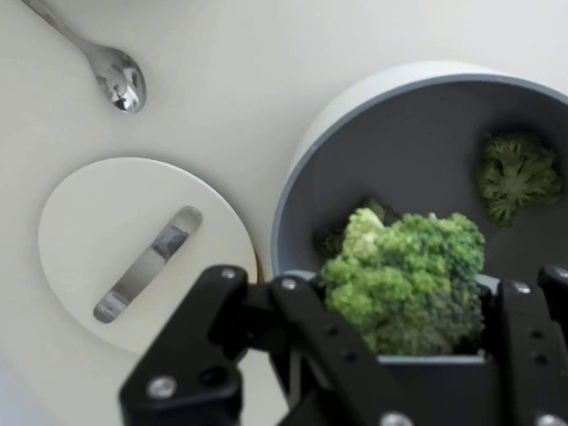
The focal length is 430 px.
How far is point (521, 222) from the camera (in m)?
0.341
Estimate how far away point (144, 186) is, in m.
0.362
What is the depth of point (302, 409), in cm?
8.4
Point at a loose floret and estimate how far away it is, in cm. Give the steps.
Location: (518, 178)
Edges: (502, 134), (528, 204)
Span in pixels = sqrt((528 - 502)^2 + (204 - 134)^2) = 75 px
Actual span: about 5.8 cm
Depth = focal length * actual span / span in pixels = 430 * 5.8 / 75 = 33.3 cm
